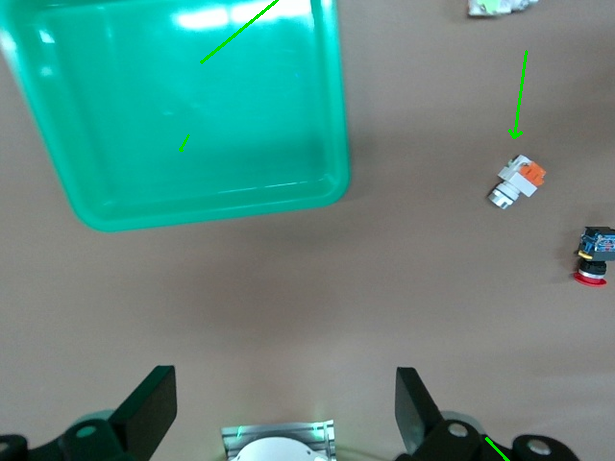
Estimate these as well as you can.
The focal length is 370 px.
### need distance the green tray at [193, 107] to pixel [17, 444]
15.4 inches

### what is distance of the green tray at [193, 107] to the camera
16.8 inches

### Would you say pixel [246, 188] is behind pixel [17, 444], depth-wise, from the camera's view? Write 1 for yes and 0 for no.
1

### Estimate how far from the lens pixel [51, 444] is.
4.2 inches

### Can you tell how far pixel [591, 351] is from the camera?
23.2 inches

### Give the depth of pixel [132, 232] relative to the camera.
19.2 inches

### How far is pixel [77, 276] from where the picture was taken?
20.2 inches

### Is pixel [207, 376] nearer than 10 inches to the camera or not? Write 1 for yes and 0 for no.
0

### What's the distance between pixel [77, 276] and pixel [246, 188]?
10.8 inches

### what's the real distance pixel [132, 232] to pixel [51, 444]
16.5 inches

